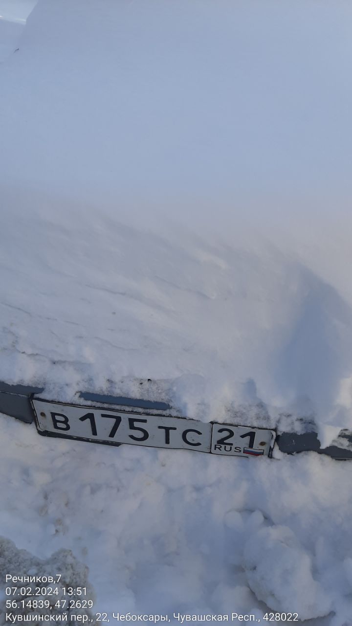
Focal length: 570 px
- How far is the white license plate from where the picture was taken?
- 121.3 cm.
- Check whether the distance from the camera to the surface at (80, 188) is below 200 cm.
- Yes.
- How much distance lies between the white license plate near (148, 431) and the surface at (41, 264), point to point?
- 41.8 cm.
